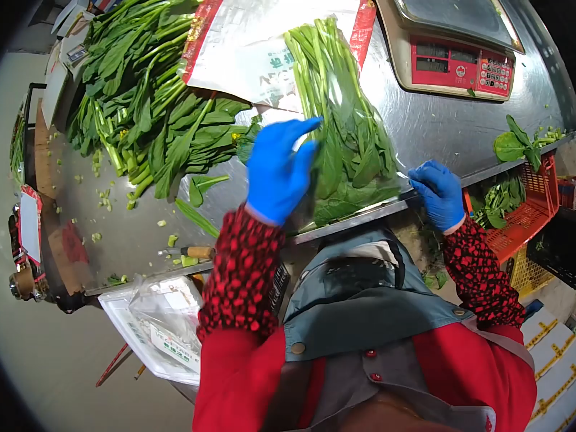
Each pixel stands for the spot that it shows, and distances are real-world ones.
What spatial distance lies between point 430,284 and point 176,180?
1510 millimetres

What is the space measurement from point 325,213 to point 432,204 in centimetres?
17.1

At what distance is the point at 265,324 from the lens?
0.30 meters

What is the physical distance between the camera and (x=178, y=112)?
0.38 m

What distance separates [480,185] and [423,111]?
1.685 ft

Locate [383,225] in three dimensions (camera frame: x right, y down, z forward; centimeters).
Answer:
(33.8, 3.6, 73.7)

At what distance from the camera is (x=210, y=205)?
0.45 meters

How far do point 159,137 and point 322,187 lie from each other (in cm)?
34.1

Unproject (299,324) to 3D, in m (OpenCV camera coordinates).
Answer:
(0.012, 0.128, 0.238)

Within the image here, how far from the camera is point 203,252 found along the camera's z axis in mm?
442

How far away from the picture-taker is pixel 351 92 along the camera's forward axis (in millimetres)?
277

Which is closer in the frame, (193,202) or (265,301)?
(265,301)

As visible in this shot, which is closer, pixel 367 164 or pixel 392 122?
pixel 367 164

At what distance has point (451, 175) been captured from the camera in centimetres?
24.3

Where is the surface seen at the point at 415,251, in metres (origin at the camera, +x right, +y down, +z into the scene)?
(0.727, 0.207, 1.110)

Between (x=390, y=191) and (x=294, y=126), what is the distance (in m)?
0.19

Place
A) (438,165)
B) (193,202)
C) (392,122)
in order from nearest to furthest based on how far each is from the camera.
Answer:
(438,165) → (392,122) → (193,202)

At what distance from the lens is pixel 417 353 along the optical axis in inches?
6.27

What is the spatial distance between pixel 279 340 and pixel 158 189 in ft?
1.23

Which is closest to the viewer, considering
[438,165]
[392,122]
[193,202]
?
[438,165]

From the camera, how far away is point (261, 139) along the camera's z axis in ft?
0.85

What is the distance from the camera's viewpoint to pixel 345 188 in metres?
0.33
